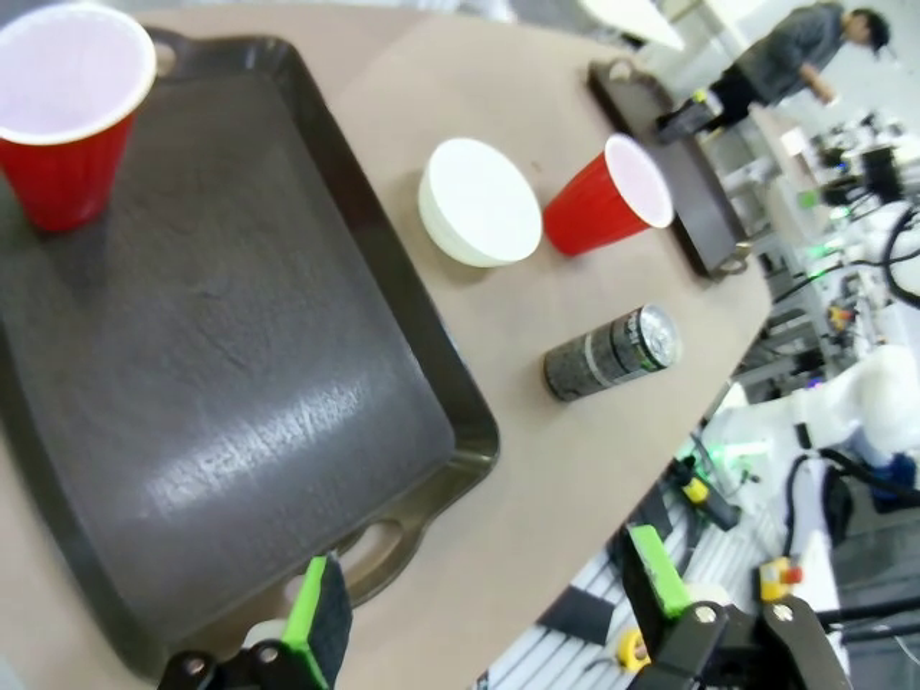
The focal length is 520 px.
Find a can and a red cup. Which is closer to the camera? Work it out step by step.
Can: at (637, 345), depth ~ 36.8 cm
Red cup: at (618, 197), depth ~ 43.2 cm
Depths: 36.8 < 43.2
Closer: can
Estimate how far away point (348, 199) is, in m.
0.370
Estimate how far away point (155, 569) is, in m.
0.229
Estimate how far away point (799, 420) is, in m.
0.790
